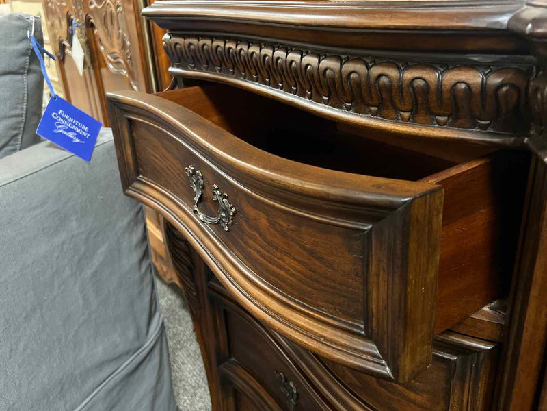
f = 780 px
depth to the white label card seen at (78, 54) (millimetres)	1673
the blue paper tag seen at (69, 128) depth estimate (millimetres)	1170
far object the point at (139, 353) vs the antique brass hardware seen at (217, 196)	point at (139, 353)
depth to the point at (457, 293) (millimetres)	729
